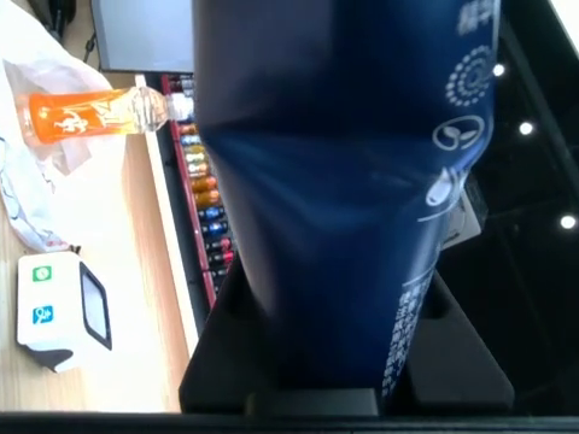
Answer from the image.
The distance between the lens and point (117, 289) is 752 millimetres.
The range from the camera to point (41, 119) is 524 millimetres.
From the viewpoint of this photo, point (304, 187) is 53 millimetres away.
